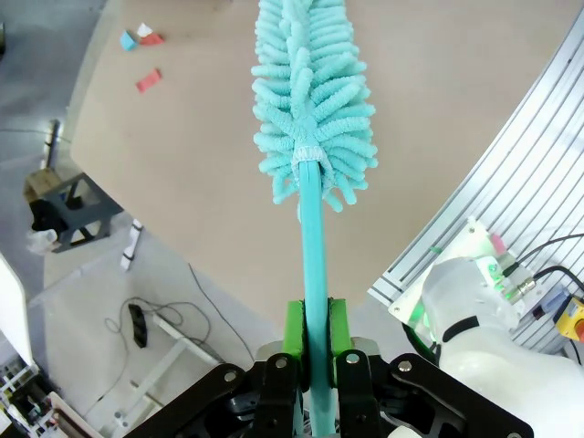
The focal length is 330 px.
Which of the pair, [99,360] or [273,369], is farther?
[99,360]

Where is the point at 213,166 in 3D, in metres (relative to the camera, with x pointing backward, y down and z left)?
(-0.473, -0.086, 0.121)

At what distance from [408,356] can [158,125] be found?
495 mm

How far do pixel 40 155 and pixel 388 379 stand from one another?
2.57 metres

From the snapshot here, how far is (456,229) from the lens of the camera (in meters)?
0.54

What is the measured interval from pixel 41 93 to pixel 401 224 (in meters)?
2.41

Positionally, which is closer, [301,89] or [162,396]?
[301,89]

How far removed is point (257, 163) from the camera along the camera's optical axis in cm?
45.2

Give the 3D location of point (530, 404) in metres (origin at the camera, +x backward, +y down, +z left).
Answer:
(-0.233, 0.178, -0.233)

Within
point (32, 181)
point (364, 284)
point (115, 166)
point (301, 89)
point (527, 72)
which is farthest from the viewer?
point (32, 181)

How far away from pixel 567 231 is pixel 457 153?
33.5cm

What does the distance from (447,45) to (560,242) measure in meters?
0.43

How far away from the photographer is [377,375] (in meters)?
0.10

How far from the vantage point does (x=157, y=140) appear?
48.5cm

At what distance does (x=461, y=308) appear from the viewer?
437mm

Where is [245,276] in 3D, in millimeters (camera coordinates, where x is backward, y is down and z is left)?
(-521, 83, 79)

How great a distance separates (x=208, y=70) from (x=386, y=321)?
4.388 ft

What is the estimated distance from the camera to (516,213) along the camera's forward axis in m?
0.50

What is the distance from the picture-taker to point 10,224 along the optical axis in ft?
7.02

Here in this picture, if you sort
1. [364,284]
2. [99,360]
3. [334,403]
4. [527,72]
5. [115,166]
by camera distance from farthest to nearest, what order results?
1. [99,360]
2. [115,166]
3. [364,284]
4. [527,72]
5. [334,403]

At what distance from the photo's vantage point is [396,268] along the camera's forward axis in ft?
1.95

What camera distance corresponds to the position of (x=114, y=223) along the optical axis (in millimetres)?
1747

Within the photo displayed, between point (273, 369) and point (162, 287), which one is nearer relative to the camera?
point (273, 369)
